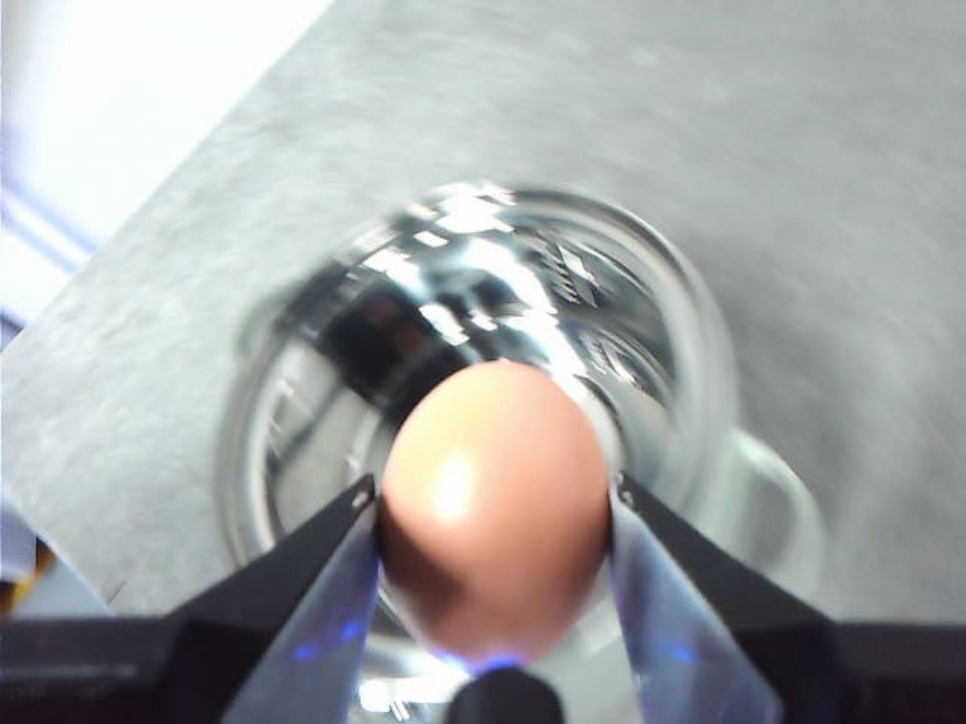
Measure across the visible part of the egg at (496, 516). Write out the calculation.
Actual span ≈ 4.0 cm
Endpoints: (379, 516), (609, 516)
Apparent span = 609 - 379 = 230 px
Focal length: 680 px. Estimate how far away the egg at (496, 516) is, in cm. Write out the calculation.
Depth = focal length * actual span / apparent span = 680 * 4.0 / 230 = 11.8 cm
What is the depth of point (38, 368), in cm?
65.0
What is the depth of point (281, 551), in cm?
9.6
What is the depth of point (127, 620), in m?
0.058
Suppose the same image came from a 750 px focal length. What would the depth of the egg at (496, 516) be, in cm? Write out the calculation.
Depth = focal length * actual span / apparent span = 750 * 4.0 / 230 = 13.0 cm
